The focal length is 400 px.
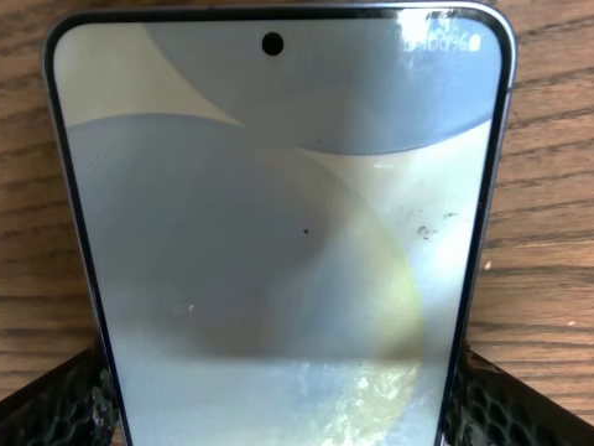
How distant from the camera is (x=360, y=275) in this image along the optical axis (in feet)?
0.26

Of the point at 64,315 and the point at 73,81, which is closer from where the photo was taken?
the point at 73,81

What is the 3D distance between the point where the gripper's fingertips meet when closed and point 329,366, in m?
0.01

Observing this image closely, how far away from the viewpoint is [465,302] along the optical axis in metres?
0.08

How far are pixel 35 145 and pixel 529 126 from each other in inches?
3.71

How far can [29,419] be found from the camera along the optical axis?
2.45 inches

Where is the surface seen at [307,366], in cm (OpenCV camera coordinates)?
(0.2, 3.1, 8.7)

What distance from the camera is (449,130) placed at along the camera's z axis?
0.07 m

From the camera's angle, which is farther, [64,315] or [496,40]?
[64,315]

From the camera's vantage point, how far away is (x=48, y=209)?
0.08 meters

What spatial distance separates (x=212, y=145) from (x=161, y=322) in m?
0.04

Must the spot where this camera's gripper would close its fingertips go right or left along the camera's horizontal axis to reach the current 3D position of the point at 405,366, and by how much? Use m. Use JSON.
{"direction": "right", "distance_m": 0.027}

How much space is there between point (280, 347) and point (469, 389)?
4.1 cm

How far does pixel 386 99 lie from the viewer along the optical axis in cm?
6.7

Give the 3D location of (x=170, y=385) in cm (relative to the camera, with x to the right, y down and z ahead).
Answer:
(-2.8, 3.6, 8.9)

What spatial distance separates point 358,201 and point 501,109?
29 mm

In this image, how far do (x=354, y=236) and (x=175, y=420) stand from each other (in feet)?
0.20

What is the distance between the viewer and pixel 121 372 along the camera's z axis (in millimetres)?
88

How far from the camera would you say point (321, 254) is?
0.08m

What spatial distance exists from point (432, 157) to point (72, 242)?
0.243ft

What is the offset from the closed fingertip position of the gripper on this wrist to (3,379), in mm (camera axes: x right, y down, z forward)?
(-71, 6, 4)

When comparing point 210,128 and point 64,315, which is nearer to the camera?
point 210,128

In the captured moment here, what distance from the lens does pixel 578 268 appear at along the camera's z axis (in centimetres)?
8.8

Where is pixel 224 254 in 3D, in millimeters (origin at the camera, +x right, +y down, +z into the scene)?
(-14, 6, 77)
